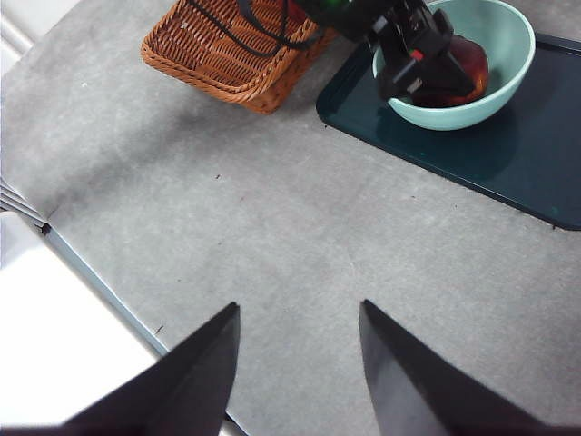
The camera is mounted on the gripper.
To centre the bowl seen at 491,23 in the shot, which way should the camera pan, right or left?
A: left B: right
B
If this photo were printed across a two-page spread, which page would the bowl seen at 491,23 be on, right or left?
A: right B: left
A
